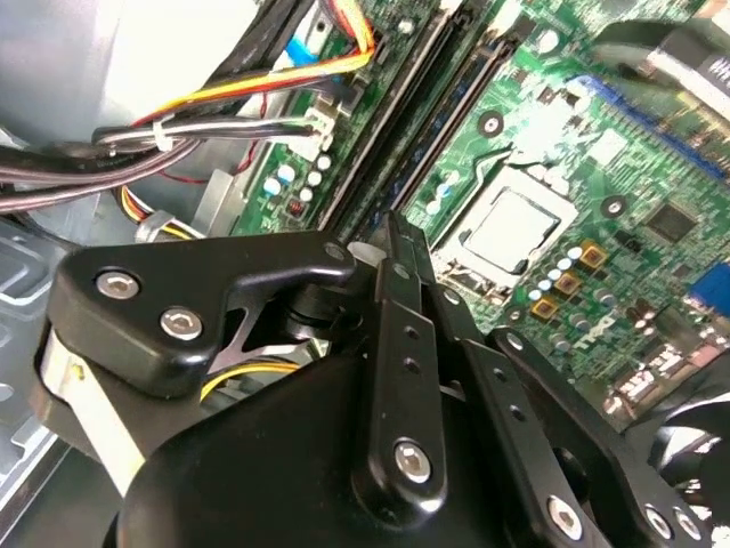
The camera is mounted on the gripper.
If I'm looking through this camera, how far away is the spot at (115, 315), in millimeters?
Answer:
It's about 69 mm away.
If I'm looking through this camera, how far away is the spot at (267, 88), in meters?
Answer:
Depth: 0.153 m.
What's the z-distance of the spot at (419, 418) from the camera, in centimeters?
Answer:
The spot at (419, 418) sits about 7.3 cm away.
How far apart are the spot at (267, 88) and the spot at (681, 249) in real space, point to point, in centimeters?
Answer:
roughly 21.5 cm
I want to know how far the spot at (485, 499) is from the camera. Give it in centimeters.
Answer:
Roughly 7.2 cm.
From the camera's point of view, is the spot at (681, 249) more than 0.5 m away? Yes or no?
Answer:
No.
